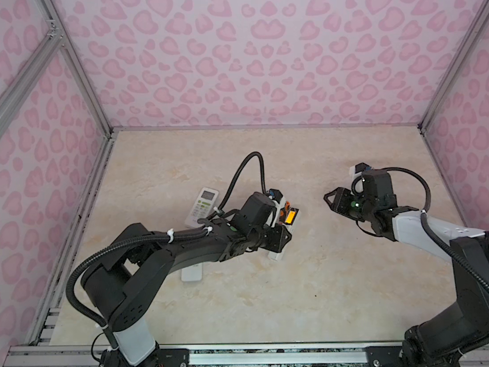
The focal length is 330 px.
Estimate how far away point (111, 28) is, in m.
0.967
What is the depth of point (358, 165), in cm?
89.1
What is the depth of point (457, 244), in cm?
48.9
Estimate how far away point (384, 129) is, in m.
1.237
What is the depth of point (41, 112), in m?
0.900
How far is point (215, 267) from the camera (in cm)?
89.9
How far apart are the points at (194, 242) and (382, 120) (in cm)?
96.1
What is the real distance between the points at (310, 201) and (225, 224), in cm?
41.7
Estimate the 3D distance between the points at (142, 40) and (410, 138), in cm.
97.3
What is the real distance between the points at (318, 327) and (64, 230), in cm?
77.5
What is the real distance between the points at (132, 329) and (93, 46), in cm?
81.3
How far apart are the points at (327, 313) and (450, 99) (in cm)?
81.7
